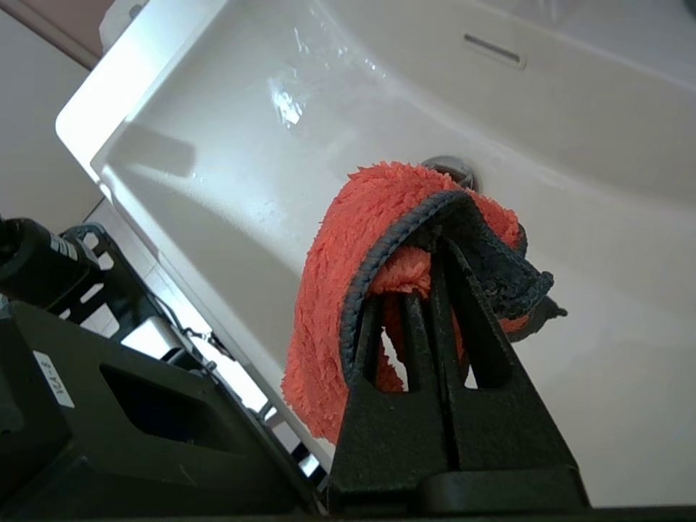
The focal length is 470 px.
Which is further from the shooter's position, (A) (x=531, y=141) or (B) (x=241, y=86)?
(B) (x=241, y=86)

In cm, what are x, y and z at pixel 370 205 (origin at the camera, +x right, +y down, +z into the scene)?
(0.6, -1.5, 12.4)

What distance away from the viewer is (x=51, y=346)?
0.913 ft

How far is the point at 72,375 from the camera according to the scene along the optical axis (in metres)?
0.271

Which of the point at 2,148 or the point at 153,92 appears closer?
the point at 153,92

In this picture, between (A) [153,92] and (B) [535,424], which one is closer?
(B) [535,424]

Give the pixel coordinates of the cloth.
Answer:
(338,290)

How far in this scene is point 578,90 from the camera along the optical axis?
1.094 ft

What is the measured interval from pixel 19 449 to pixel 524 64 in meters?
0.398

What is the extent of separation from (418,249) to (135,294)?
503mm

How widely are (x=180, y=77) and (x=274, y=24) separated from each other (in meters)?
0.125

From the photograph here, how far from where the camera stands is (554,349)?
35.5 cm

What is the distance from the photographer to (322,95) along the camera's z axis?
22.24 inches

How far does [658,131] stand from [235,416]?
418 millimetres

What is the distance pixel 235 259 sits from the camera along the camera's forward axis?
1.534 ft

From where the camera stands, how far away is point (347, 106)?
0.554 metres

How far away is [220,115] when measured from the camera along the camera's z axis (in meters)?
0.571

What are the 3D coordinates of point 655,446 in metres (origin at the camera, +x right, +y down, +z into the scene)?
(0.184, 0.111, 0.265)
